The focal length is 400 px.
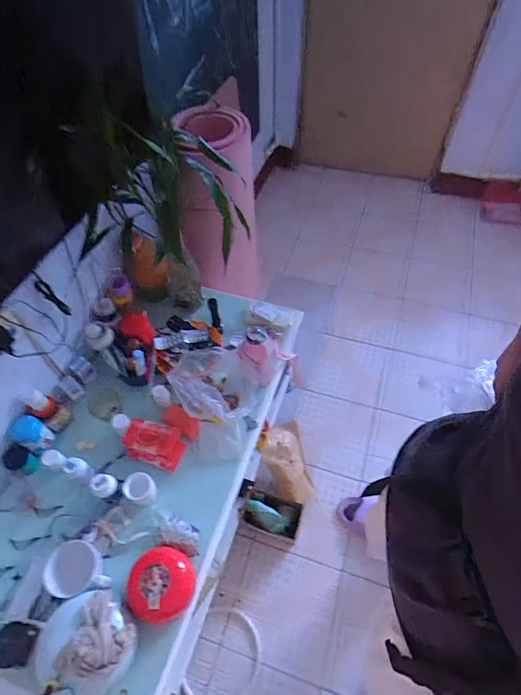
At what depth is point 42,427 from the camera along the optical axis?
1.00 metres

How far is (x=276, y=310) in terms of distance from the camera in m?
1.22

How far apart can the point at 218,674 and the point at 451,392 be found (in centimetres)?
120.1

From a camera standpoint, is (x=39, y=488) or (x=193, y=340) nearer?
(x=39, y=488)

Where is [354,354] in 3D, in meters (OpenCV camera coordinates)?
(0.393, 0.028, 1.672)

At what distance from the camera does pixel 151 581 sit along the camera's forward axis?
79.3 centimetres

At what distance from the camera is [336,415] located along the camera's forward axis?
154.5 cm

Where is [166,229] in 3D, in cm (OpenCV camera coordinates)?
(-25.2, -31.4, 106.6)

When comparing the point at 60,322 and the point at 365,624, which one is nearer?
the point at 60,322

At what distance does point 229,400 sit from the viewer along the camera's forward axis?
1.14 metres

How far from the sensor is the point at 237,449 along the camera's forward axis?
104.0 cm

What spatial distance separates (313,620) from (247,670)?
224 millimetres

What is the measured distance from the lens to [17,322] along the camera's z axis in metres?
0.87

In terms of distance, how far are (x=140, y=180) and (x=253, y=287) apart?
2.995 ft

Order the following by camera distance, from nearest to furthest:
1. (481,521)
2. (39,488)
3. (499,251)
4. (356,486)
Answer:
1. (481,521)
2. (39,488)
3. (356,486)
4. (499,251)

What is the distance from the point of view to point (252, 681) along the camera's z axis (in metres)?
1.08

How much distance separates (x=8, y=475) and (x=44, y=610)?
308 millimetres

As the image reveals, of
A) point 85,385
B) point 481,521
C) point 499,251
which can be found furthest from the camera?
point 499,251

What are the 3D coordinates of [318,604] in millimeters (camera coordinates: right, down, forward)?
(175, 769, 1196)

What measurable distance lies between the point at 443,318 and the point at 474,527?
60.96 inches

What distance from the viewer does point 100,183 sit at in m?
0.89

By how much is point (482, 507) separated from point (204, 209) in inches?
37.26

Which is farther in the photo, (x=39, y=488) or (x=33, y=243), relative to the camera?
(x=33, y=243)
